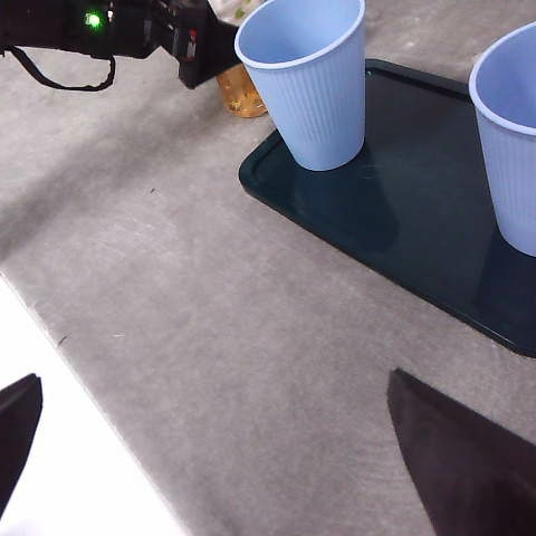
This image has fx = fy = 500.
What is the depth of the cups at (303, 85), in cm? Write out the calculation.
Actual span ≈ 7.3 cm
Edge pixels: (255, 85), (364, 85)
Span in the image = 364 − 255 = 109 px
Distance from the camera = focal length × actual span ÷ span in the image = 500 × 7.3 ÷ 109 = 33.5 cm
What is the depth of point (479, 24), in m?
0.416
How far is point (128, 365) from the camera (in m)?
0.361
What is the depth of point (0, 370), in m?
0.406
